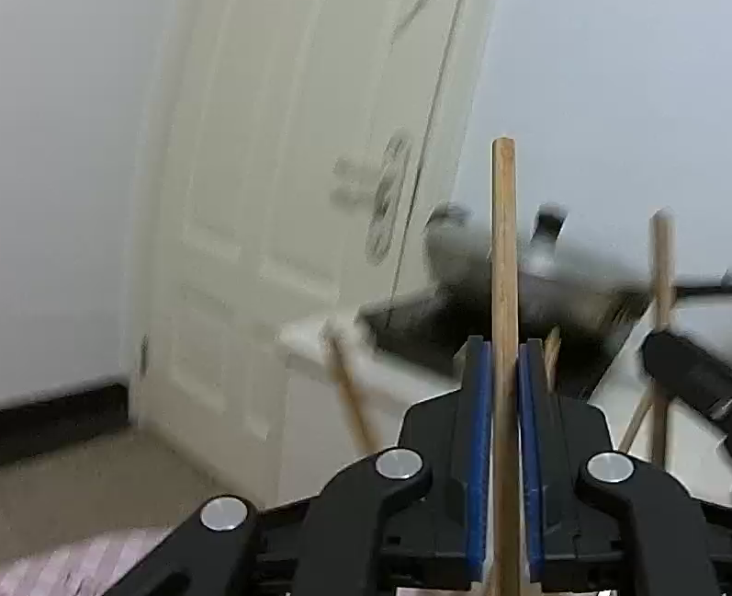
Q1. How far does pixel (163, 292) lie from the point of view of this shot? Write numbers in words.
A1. one hundred fifty-eight centimetres

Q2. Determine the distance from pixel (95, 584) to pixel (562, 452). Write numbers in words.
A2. thirty-seven centimetres

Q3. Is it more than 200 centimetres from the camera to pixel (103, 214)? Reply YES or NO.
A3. NO

